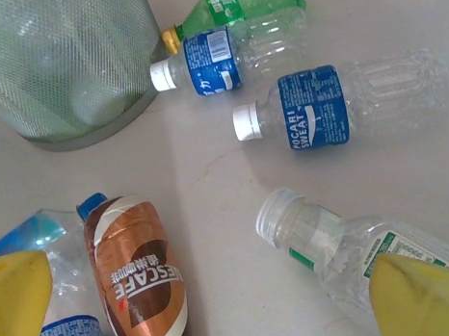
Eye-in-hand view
- Which is positioned farther from the gripper's fingertips, the crushed blue-labelled bottle near x=58, y=311 or the Pocari Sweat bottle near x=331, y=103?
a. the crushed blue-labelled bottle
b. the Pocari Sweat bottle
- a
- is the robot hand on the right or left of the brown Nescafe bottle near x=139, y=276 in this shot?
a. right
b. left
- a
- To get to the brown Nescafe bottle near x=139, y=276, what vertical direction in the photo does the Pocari Sweat bottle near x=331, y=103 need to move in?
a. down
b. up
- a
